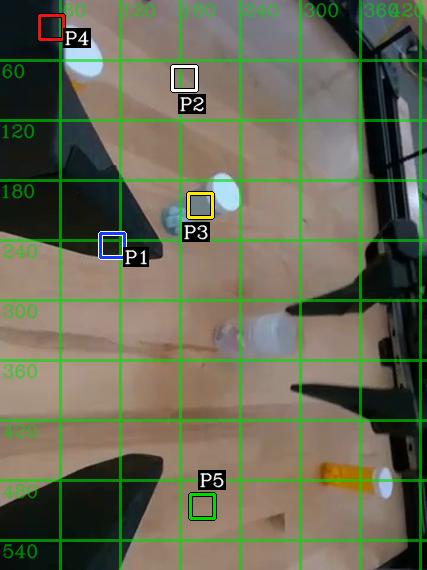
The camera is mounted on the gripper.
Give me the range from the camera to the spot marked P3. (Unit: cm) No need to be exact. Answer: 27 centimetres
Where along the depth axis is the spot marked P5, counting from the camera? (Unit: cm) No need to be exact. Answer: 27 centimetres
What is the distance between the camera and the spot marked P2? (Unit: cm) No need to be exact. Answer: 35 centimetres
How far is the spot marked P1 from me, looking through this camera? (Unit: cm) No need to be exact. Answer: 9 centimetres
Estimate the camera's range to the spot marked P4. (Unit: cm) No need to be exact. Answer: 4 centimetres
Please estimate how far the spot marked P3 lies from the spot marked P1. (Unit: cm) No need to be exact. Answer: 18 centimetres
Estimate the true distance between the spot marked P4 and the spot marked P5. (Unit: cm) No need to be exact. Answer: 29 centimetres
